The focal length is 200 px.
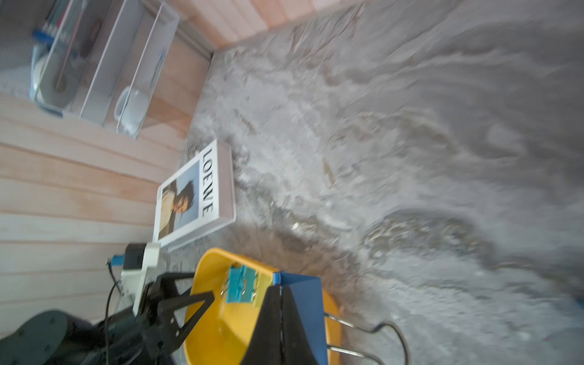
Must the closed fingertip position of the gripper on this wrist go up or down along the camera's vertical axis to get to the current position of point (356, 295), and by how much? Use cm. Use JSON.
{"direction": "down", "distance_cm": 8.3}

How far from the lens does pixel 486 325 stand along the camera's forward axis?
7.24 inches

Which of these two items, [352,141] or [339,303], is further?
[352,141]

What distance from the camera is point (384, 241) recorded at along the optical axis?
24.8 cm

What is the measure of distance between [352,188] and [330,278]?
0.390 feet

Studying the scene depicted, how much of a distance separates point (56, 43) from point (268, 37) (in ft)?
1.444

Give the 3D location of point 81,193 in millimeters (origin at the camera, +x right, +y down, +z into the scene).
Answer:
(-548, 36, 562)

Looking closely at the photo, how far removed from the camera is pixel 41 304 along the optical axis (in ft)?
1.810

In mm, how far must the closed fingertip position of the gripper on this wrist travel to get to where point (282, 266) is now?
245

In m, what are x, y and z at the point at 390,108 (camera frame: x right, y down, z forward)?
(0.152, -0.092, 0.281)

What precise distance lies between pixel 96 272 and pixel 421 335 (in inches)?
32.60

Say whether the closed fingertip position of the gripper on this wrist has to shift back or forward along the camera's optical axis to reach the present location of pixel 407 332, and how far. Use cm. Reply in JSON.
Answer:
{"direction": "forward", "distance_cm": 12.0}

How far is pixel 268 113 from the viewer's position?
43.7 centimetres

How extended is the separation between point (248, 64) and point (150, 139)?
1.279 ft

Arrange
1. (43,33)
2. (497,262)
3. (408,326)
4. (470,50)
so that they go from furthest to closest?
(43,33) > (470,50) > (408,326) > (497,262)

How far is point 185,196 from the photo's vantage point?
1.602 feet

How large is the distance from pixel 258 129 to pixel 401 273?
34.7 cm

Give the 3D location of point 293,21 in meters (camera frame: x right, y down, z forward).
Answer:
(0.031, -0.335, 0.462)

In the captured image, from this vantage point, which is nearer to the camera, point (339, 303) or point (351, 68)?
point (339, 303)

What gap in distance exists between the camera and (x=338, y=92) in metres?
0.340

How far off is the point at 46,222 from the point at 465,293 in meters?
0.845

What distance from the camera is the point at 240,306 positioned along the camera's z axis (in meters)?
0.356

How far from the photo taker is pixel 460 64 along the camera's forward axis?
0.243 metres

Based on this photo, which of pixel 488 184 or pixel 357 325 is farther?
pixel 357 325

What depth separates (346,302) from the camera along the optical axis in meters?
0.258

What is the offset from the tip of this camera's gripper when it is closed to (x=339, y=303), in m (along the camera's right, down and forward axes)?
(0.075, 0.097, 0.167)

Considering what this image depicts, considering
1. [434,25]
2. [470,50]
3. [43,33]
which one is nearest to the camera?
[470,50]
